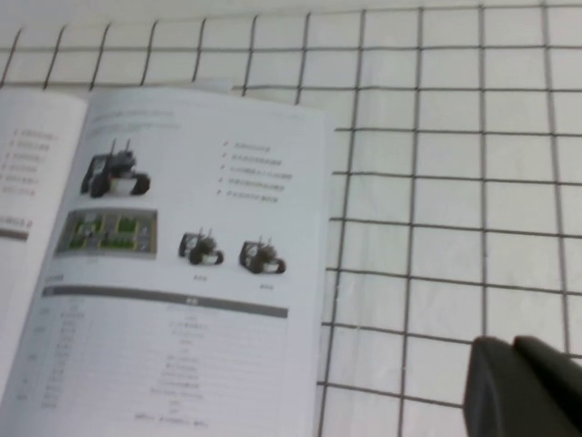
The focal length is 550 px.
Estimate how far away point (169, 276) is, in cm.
38.4
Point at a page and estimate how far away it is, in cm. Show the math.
Pixel: (172, 273)
Opposite edges: (46, 256), (323, 275)
Size in pixels = √((323 − 46)² + (275 − 256)²) = 278 px
True size ≈ 20.7 cm
Depth = focal length × true size / size in pixels = 550 × 20.7 / 278 = 41.0 cm
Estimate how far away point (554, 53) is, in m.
0.450
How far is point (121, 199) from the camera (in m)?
0.413
